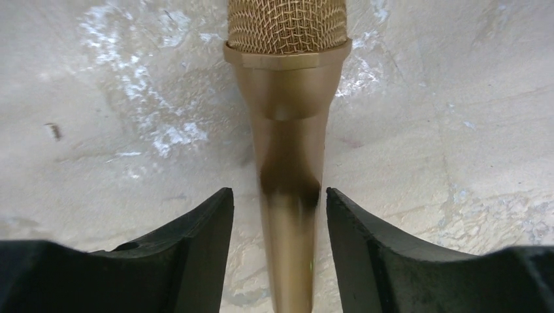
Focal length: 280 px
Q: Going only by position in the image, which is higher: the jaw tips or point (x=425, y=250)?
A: The jaw tips
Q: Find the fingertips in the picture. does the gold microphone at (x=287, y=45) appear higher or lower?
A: Higher
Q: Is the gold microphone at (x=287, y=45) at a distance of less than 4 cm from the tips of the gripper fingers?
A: No
